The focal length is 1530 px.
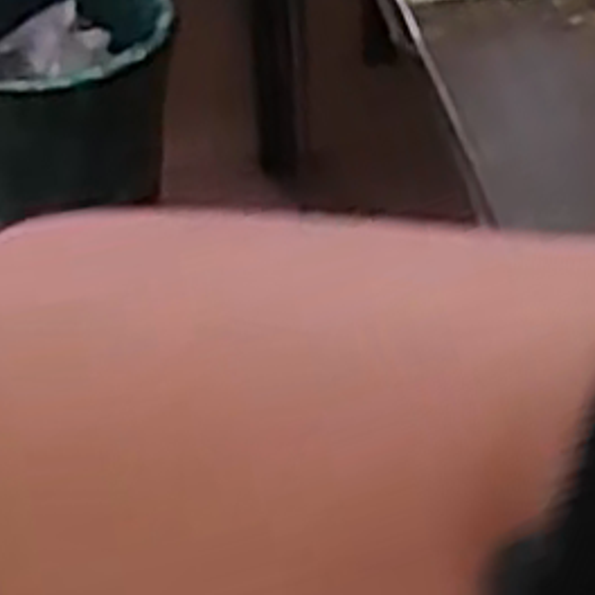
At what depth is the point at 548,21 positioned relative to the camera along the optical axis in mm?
581

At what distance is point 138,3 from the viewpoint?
1.379 metres

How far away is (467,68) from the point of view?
1.904 feet

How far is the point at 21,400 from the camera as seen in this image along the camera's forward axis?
22.3 centimetres

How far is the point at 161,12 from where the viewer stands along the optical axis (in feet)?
4.514

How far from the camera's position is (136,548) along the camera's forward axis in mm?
214

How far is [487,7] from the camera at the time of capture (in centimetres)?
58.2

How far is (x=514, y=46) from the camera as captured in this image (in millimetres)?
580

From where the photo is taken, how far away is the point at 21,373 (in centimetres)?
22.3

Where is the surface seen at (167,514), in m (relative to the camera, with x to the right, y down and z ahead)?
(-0.017, 0.029, 0.210)
